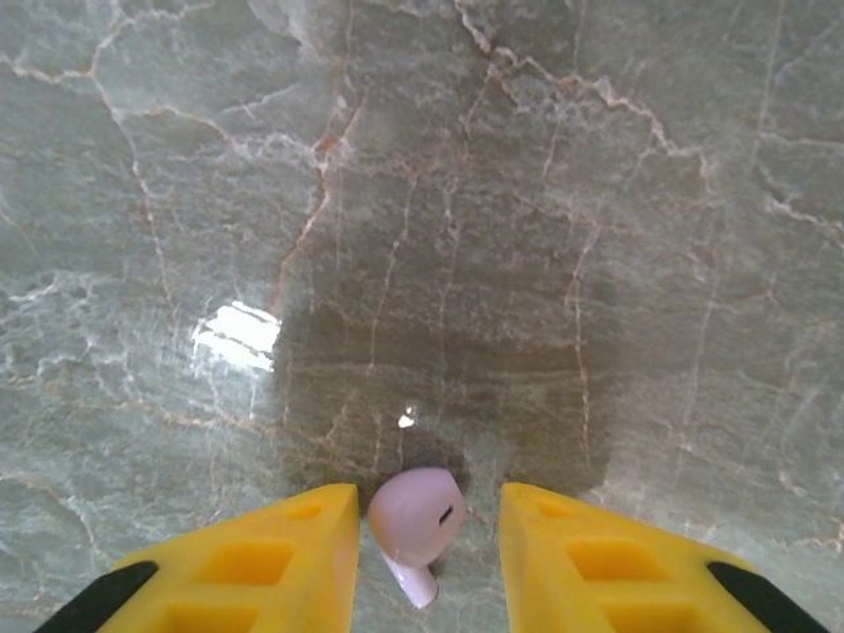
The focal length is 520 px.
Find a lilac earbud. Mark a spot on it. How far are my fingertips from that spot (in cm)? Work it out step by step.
Where the fingertips would meet: pixel (429, 506), depth: about 9.3 cm
Lilac earbud: pixel (417, 511), depth: about 8.3 cm
Ahead = object depth - fingertip depth = 8.3 - 9.3 = -1.0 cm
Right of the fingertips: about -0.2 cm
Down from the fingertips: about -0.3 cm
Total distance = sqrt(ahead^2 + right^2 + down^2) = sqrt((-1.0)^2 + (-0.2)^2 + (-0.3)^2) = 1.1 cm
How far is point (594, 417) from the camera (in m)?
0.085
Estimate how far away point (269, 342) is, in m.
0.083
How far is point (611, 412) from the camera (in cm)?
8.4
